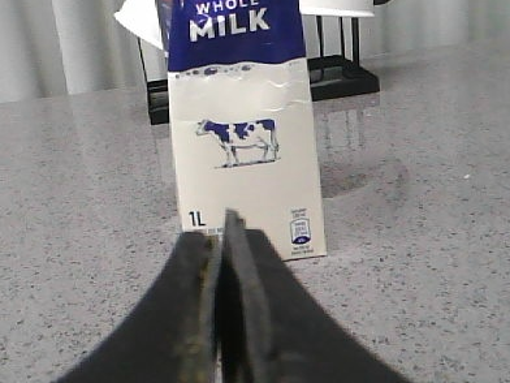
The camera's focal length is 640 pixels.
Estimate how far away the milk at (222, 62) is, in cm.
30.1
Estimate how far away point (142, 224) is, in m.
0.408
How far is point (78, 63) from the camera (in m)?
0.774
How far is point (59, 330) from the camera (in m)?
0.308
